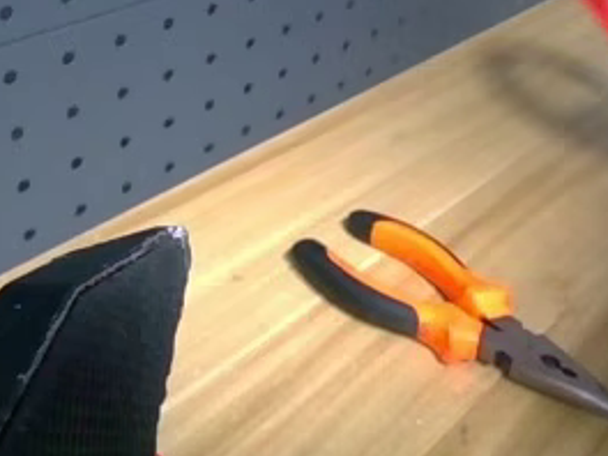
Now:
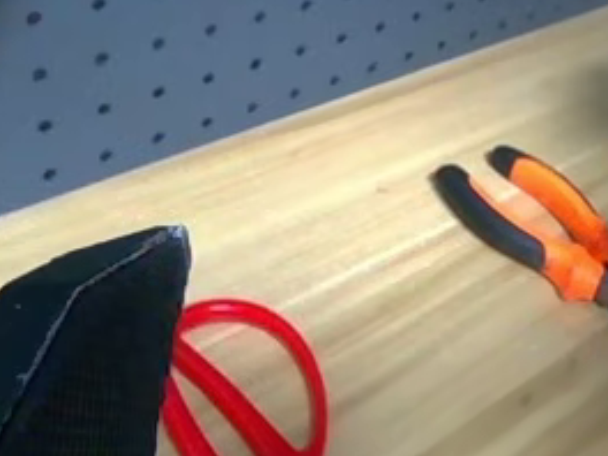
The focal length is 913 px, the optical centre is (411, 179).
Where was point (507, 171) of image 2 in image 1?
[367, 236]
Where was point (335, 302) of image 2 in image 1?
[198, 412]
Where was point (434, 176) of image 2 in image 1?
[290, 253]
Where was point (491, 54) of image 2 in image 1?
[333, 116]
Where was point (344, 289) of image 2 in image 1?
[206, 395]
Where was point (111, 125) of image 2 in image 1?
out of view
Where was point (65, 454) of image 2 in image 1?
on the gripper
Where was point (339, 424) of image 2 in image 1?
out of view
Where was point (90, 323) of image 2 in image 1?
on the gripper
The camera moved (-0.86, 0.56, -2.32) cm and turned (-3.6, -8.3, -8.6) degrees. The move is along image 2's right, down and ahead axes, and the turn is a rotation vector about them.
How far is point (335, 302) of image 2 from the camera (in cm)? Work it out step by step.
Match in image 1: (198, 412)
Lens distortion: small
Corrected for the turn = (198, 412) rotated by (3.6, 8.3, 8.6) degrees = (308, 324)
Shift in x = 308 - 335 = -27 px
Pixels from centre = 308 - 411 = -103 px
Depth = (focal length × move right - pixels from centre × move ahead) / shift = (913 × (-0.86) - (-103) × (-2.32)) / (-27) = (-785.18 - 238.96) / (-27) = -1024.14 / (-27) = 37.9 cm
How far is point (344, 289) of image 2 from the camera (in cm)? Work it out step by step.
Match in image 1: (206, 395)
Lens distortion: small
Corrected for the turn = (206, 395) rotated by (3.6, 8.3, 8.6) degrees = (318, 309)
Shift in x = 318 - 344 = -26 px
Pixels from centre = 318 - 411 = -93 px
Depth = (focal length × move right - pixels from centre × move ahead) / shift = (913 × (-0.86) - (-93) × (-2.32)) / (-26) = (-785.18 - 215.76) / (-26) = -1000.94 / (-26) = 38.5 cm
